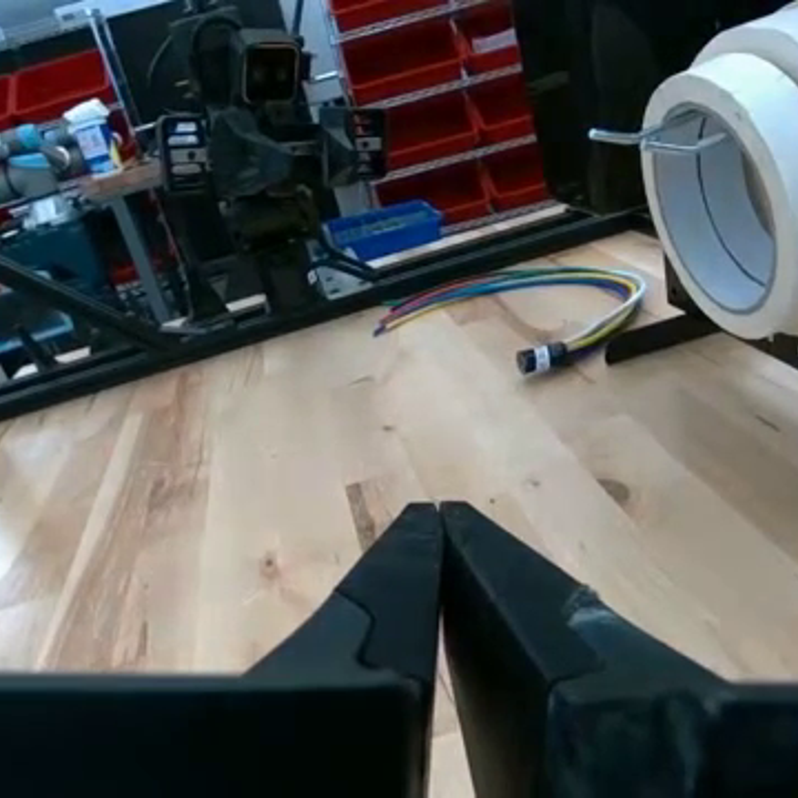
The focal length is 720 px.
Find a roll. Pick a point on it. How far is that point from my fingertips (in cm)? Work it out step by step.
Where the fingertips would meet: pixel (437, 524), depth ≈ 10.9 cm
Roll: pixel (781, 229), depth ≈ 22.4 cm
Ahead = object depth − fingertip depth = 22.4 − 10.9 = 11.5 cm
Right of the fingertips ≈ 12.0 cm
Down from the fingertips ≈ -7.3 cm
Straight-line distance = √(ahead² + right² + down²) = √(11.5² + 12.0² + (-7.3)²) = 18.2 cm
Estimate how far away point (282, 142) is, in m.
0.568
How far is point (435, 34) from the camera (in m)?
3.448
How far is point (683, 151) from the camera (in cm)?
23.3
